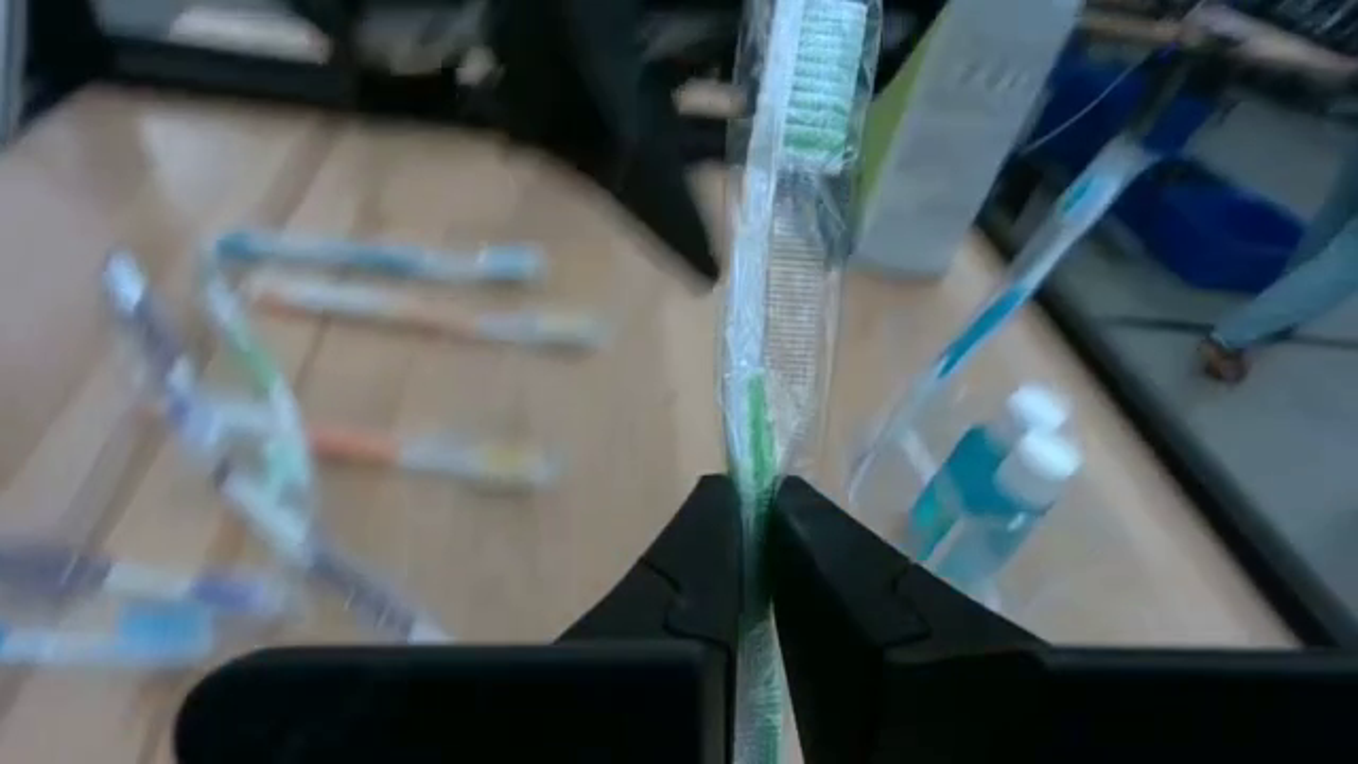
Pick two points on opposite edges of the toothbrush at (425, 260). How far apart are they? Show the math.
Physical span ≈ 19.2 cm
Opposite edges: (213, 249), (543, 267)
Span in pixels = √((543 - 213)² + (267 - 249)²) = 330 px
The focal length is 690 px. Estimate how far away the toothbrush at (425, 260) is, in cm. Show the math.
Distance from the camera = focal length × physical span / span in pixels = 690 × 19.2 / 330 = 40.1 cm
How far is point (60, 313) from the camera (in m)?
0.343
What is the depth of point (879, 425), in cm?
39.8
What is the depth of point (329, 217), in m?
0.447
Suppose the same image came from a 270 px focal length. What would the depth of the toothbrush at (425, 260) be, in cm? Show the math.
Distance from the camera = focal length × physical span / span in pixels = 270 × 19.2 / 330 = 15.7 cm
